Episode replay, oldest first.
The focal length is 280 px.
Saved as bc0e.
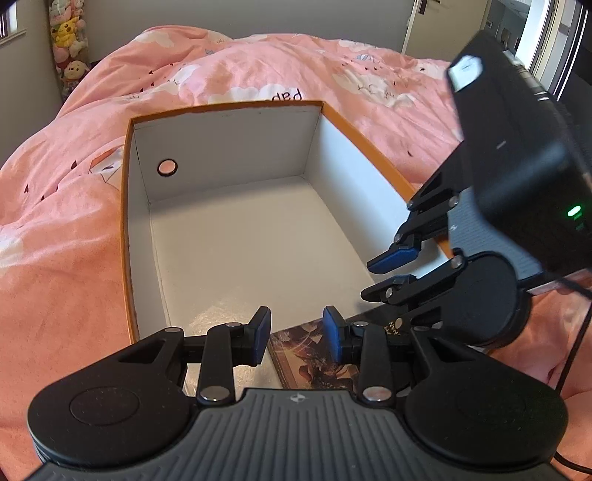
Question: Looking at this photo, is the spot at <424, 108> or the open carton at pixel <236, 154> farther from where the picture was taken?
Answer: The spot at <424, 108>

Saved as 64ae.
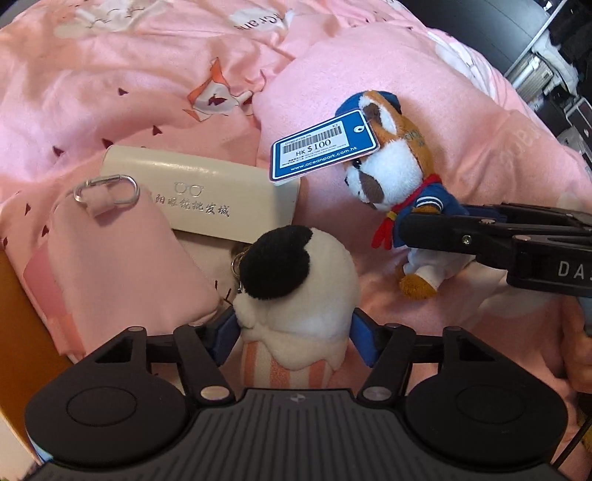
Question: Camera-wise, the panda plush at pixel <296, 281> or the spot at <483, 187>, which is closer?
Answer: The panda plush at pixel <296, 281>

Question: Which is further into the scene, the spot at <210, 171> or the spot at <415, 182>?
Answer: The spot at <210, 171>

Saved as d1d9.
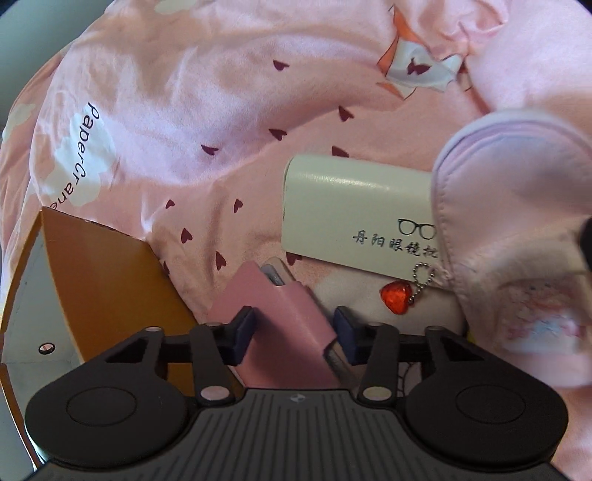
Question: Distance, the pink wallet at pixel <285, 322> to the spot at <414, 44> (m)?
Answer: Roughly 0.228 m

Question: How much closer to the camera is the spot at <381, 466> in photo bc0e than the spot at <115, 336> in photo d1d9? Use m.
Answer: 0.085 m

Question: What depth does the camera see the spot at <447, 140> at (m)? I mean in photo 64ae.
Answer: Roughly 0.167 m

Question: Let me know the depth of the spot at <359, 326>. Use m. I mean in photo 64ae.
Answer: Roughly 0.122 m

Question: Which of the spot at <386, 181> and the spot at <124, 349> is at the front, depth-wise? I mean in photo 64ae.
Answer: The spot at <124, 349>

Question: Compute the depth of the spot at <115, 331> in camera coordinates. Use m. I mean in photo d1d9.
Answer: Roughly 0.125 m

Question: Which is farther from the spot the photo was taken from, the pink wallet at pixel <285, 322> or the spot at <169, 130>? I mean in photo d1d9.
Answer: The spot at <169, 130>

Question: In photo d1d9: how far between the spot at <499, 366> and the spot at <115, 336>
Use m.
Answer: Roughly 0.172 m

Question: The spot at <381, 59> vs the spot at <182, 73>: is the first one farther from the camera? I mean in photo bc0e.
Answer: Yes

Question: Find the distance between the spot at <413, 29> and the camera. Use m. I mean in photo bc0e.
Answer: Roughly 1.477 m

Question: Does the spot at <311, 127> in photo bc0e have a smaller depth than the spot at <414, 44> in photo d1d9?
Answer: No

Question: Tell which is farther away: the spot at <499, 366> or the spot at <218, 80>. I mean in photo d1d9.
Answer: The spot at <218, 80>

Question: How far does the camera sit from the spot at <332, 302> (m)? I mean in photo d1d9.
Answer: Roughly 0.166 m

